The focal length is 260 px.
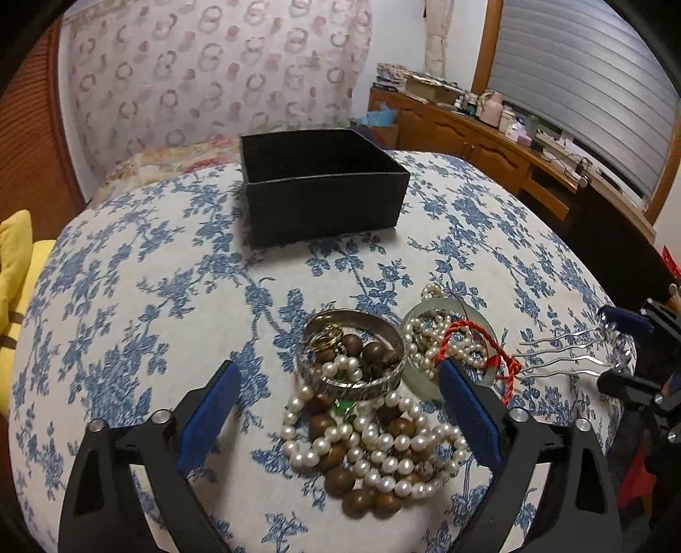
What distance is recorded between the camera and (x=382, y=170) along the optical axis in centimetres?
22.4

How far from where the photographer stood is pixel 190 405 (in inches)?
2.82

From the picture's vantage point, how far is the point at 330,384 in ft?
0.351

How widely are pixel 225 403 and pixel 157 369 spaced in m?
0.070

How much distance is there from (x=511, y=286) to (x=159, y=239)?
32.5 cm

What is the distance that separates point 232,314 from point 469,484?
175 mm

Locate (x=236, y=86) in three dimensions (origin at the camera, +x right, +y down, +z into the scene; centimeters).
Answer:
(-74.7, -145.8, 135.0)

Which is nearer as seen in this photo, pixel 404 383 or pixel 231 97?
pixel 404 383

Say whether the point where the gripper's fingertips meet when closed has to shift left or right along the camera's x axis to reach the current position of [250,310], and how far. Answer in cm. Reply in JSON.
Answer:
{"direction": "left", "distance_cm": 5.7}

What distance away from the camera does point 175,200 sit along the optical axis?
23.9 centimetres

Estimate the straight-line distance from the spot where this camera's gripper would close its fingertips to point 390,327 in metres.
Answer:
0.035

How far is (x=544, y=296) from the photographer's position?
0.662 ft

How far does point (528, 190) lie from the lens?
0.980m

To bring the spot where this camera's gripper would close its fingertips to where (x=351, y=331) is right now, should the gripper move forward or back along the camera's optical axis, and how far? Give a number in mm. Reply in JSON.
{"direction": "forward", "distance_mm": 27}

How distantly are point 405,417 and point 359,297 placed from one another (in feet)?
0.280

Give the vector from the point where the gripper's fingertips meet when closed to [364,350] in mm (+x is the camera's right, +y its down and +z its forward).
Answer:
(13, -2, 8)

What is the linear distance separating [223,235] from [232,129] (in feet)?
6.416

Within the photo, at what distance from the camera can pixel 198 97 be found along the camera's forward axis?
1.272 metres

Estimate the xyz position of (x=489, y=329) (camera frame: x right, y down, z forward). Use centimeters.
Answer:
(10.8, 2.8, 16.7)

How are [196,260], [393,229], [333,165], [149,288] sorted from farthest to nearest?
[333,165]
[393,229]
[196,260]
[149,288]

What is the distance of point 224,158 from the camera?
0.963 metres

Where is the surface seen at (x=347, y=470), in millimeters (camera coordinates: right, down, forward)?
(3, 82, 98)

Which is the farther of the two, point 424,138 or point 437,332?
point 424,138

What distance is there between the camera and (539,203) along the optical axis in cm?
100.8

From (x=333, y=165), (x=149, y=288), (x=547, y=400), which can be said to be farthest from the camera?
(x=333, y=165)
